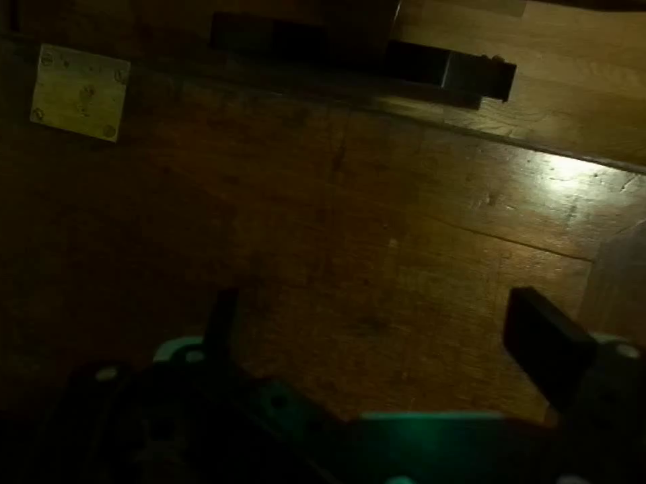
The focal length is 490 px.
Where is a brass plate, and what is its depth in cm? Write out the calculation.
Pixel: (80, 89)
Endpoints: (36, 83), (123, 102)
Size in the image = √((123 − 36)² + (102 − 83)²) = 89 px
Real size ≈ 7.8 cm
Distance from the camera = focal length × real size / size in the image = 490 × 7.8 / 89 = 42.9 cm
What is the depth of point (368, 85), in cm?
111.0
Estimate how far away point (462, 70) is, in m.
1.027
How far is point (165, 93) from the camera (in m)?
0.403
